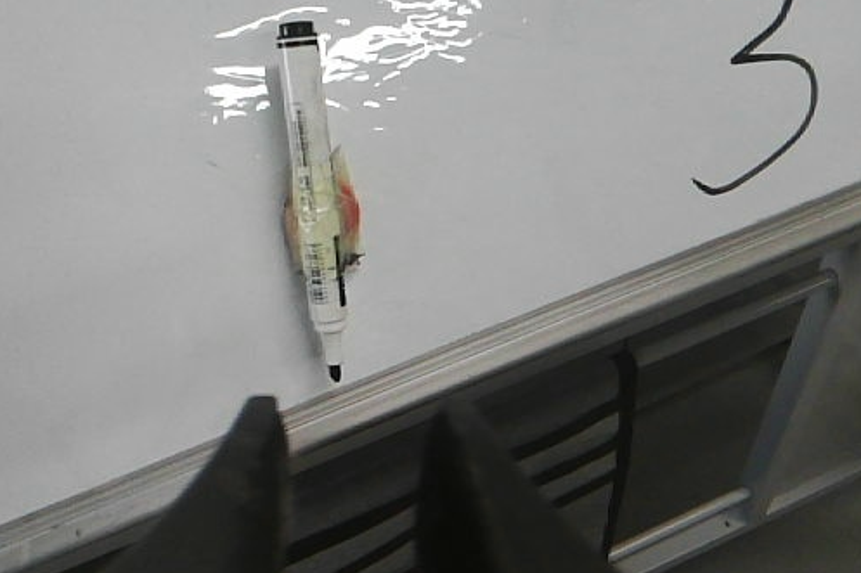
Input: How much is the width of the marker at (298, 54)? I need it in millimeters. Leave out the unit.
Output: 17
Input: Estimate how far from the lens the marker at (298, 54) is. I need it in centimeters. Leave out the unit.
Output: 30.7
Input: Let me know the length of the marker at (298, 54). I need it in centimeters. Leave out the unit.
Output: 13.6
